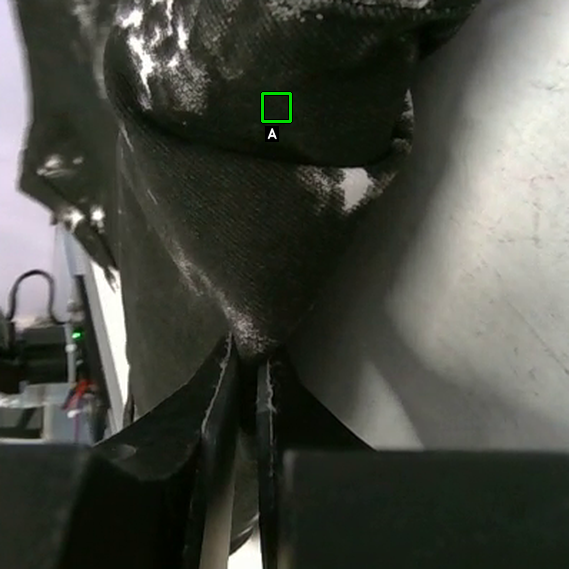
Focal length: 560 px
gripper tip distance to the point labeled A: 2.5 in
